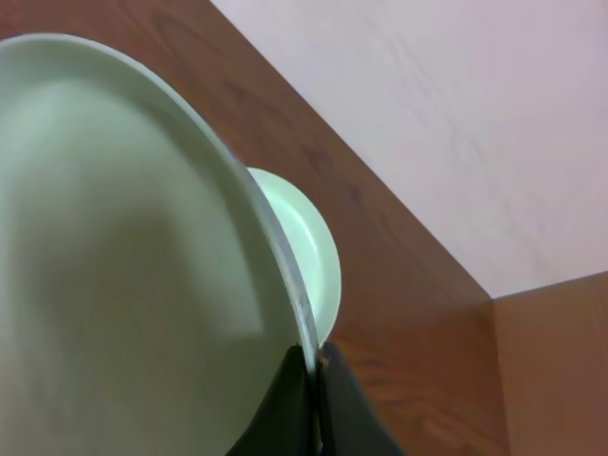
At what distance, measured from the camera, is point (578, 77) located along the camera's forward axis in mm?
512

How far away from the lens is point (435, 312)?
669 millimetres

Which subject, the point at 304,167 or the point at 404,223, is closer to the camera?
the point at 304,167

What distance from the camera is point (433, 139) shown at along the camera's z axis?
2.013 ft

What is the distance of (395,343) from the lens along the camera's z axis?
1.814 feet

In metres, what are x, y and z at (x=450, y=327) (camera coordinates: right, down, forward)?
(0.245, 0.166, 0.687)

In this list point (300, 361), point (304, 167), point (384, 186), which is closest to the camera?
point (300, 361)

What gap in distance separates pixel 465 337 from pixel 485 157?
0.312 meters

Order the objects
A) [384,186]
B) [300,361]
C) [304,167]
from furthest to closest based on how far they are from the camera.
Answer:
[384,186], [304,167], [300,361]

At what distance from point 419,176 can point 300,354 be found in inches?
24.64

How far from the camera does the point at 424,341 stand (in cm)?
61.2

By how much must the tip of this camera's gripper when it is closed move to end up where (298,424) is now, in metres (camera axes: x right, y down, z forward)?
(0.000, -0.005, -0.033)

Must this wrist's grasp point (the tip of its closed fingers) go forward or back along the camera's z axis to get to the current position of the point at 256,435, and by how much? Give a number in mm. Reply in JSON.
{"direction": "back", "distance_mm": 36}

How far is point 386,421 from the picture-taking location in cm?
48.2

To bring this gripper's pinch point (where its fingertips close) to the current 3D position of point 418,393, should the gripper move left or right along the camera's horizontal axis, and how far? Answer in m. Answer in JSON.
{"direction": "right", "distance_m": 0.155}

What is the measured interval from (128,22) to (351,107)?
30.7cm

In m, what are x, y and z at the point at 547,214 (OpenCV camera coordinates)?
(0.404, -0.022, 0.676)

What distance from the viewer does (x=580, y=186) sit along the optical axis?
0.623m

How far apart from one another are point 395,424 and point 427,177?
1.236 ft

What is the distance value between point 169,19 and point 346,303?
382 mm

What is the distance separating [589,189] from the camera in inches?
24.54

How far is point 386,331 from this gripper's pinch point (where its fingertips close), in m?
0.479

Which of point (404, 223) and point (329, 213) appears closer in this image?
point (329, 213)

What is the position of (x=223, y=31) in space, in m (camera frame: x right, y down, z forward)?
(-0.100, -0.246, 0.510)

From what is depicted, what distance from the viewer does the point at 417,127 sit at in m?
0.601

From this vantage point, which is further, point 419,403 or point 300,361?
point 419,403

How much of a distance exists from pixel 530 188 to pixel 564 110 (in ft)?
0.451
